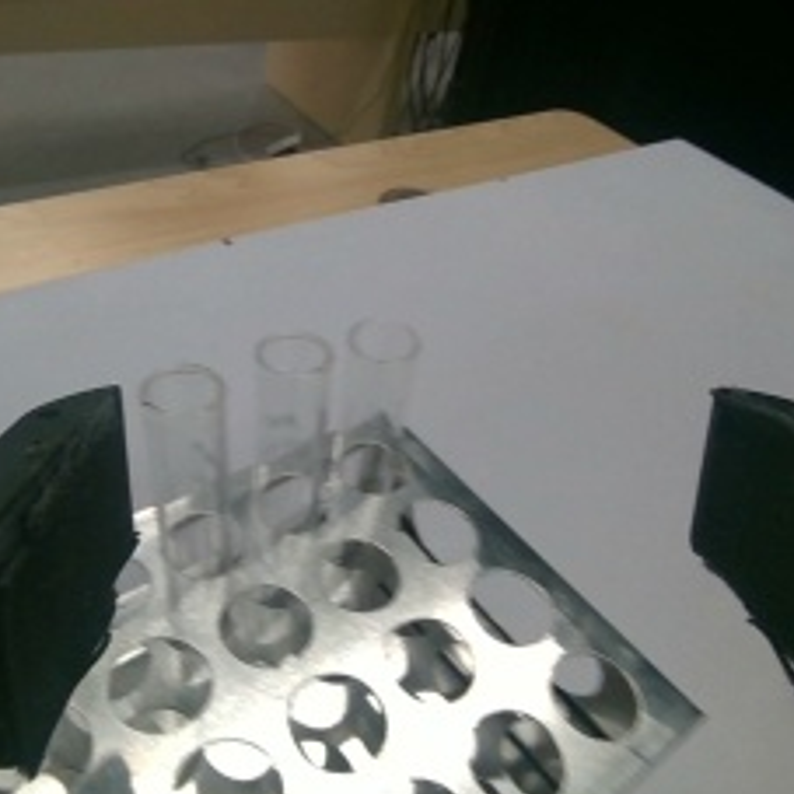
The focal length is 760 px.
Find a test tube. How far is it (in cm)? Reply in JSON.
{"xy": [183, 410], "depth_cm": 13.8}
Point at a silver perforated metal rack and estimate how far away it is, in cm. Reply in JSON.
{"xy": [376, 687], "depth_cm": 14.5}
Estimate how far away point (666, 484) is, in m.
0.307
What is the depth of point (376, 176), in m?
0.503
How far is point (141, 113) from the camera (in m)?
2.019
